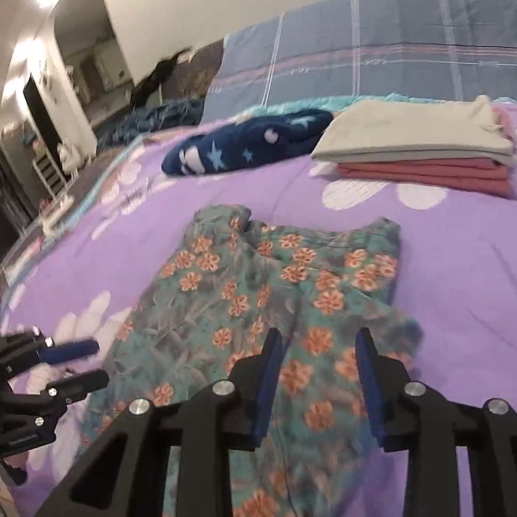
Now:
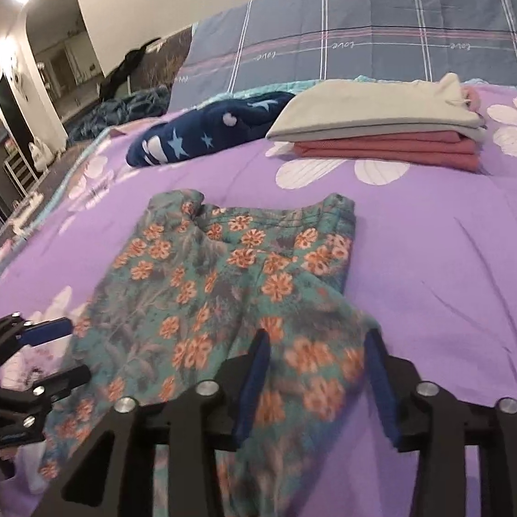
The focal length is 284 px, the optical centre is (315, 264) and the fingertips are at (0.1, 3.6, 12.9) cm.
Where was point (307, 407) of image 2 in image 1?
[355, 413]
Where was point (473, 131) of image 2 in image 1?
[507, 157]
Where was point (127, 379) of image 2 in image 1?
[177, 385]
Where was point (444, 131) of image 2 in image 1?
[479, 158]
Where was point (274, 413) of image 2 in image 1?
[326, 419]
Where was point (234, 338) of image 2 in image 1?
[290, 349]
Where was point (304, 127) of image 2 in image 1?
[347, 149]
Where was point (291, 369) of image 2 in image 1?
[341, 378]
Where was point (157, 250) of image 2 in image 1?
[206, 263]
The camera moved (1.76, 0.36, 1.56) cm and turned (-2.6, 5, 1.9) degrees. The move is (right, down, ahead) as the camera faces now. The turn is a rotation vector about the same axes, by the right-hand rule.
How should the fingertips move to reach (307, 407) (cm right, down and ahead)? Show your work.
Same point in image 1: (355, 413)
Lens distortion: too large to triangulate
Estimated depth ≈ 11.5 cm
Right of the camera ≈ -0.4 cm
Down from the camera ≈ 6.4 cm
Offset = (right, down, depth) - fingertips = (-0.4, 6.4, 11.5) - (0.1, 3.6, 12.9) = (-0.5, 2.8, -1.4) cm
Between the fingers? no
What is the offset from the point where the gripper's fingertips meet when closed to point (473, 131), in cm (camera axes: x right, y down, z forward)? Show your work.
Same point in image 1: (507, 157)
Lens distortion: too large to triangulate
Estimated depth ≈ 22.4 cm
Right of the camera ≈ 15.6 cm
Down from the camera ≈ -13.1 cm
Offset = (right, down, depth) - fingertips = (15.6, -13.1, 22.4) - (0.1, 3.6, 12.9) = (15.5, -16.7, 9.5) cm
Between the fingers? no
